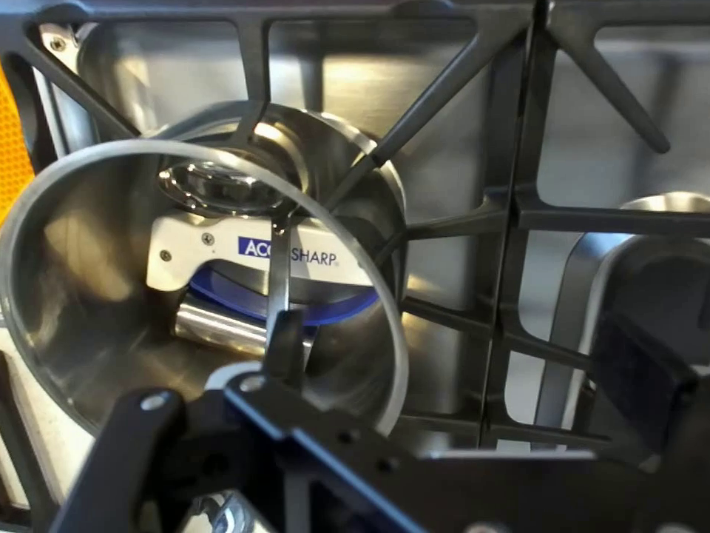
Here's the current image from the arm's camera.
Operator: If you measured straight from the point at (44, 346) to the point at (296, 269) with a ruler, what would you get (inches)?
Robot: Measured point to point, the point at (44, 346) and the point at (296, 269) are 4.8 inches apart.
Operator: If I'm looking through this camera, how far away is the point at (44, 346) (inches)?
Robot: The distance from the camera to the point at (44, 346) is 9.4 inches.
Operator: I'd like to know which is nearer the camera: the point at (296, 269) or the point at (553, 159).
Robot: Between the point at (296, 269) and the point at (553, 159), the one more in the foreground is the point at (296, 269).
Operator: How far does the point at (492, 292) sit from the point at (411, 302) (inches)?
Robot: The real-world distance between the point at (411, 302) and the point at (492, 292) is approximately 2.0 inches.
Operator: Can you tell me whether the point at (364, 218) or the point at (492, 292) is closer to the camera?
Robot: Between the point at (364, 218) and the point at (492, 292), the lens is nearest to the point at (364, 218).
Operator: Please report the distance between the lens and the point at (411, 302). Answer in inches.
Robot: The estimated depth of the point at (411, 302) from the camera is 12.5 inches.
Operator: Looking at this photo, what's the depth of the point at (448, 190) (inches)?
Robot: The photo places the point at (448, 190) at a depth of 14.1 inches.
